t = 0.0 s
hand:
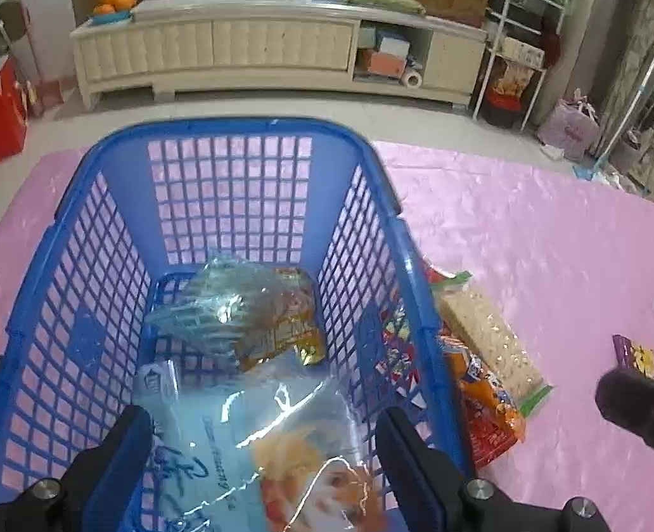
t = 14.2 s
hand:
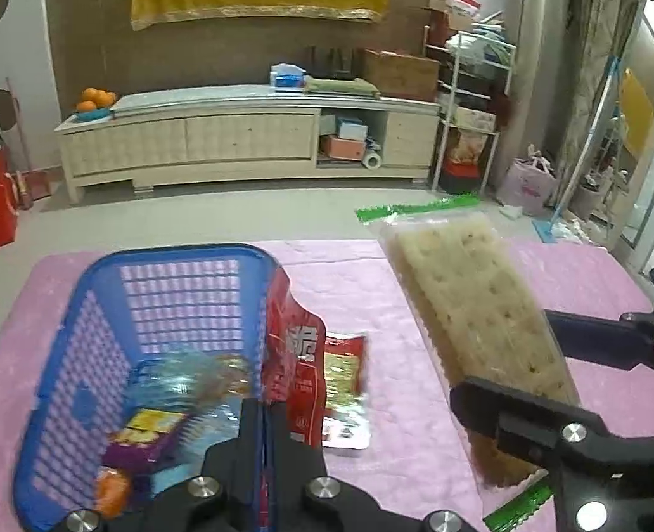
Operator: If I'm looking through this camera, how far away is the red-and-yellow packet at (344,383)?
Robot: 0.39 m
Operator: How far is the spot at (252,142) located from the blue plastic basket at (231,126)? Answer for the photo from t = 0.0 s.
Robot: 0.02 m
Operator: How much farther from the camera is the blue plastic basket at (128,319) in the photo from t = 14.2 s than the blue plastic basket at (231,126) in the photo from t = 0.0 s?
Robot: 0.11 m
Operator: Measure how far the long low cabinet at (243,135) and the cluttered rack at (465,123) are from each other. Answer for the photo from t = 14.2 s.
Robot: 1.03 m
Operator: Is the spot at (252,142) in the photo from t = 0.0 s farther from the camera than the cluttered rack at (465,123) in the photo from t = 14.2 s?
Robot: nope
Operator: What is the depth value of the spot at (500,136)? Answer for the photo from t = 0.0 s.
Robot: 1.62 m
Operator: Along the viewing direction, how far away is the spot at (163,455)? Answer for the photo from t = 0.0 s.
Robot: 0.18 m
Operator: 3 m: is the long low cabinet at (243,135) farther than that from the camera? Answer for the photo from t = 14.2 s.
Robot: nope
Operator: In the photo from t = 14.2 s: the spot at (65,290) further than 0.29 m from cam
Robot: yep
